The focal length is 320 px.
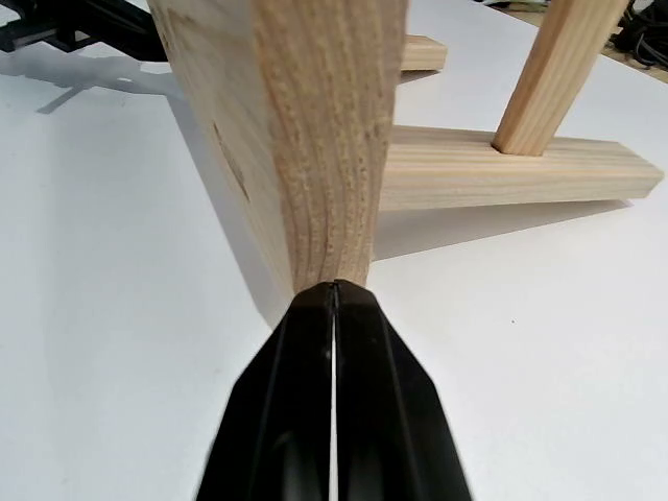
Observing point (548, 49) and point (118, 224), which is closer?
point (548, 49)

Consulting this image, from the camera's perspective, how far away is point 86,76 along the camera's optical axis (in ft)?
0.91

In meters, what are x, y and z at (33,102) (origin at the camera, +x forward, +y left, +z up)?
(0.249, 0.240, 0.133)

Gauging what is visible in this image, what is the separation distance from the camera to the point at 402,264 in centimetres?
16.9

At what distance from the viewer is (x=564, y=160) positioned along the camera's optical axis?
16.4 centimetres

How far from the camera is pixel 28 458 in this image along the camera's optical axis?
0.11 metres

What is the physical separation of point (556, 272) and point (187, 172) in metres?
0.23

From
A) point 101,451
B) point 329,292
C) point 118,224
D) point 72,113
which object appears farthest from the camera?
point 72,113

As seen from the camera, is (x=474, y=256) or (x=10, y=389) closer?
(x=10, y=389)

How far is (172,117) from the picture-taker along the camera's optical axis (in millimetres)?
243

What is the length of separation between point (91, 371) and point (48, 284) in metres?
0.06

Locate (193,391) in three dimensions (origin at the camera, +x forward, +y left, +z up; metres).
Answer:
(0.127, 0.056, -0.049)

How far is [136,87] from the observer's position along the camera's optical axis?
0.27 m

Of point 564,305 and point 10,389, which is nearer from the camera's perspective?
point 10,389

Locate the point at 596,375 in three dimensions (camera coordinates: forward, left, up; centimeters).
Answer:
(13.7, -11.4, -4.6)

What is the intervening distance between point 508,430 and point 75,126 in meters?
0.33

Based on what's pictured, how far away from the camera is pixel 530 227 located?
18.8cm

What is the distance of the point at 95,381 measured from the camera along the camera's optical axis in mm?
127

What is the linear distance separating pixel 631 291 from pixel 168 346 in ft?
0.75

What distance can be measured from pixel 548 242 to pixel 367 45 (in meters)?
0.17

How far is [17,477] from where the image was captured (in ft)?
0.35

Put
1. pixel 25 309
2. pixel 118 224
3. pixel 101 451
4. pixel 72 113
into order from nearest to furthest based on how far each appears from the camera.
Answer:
pixel 101 451 → pixel 25 309 → pixel 118 224 → pixel 72 113

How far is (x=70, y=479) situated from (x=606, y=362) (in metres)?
0.22
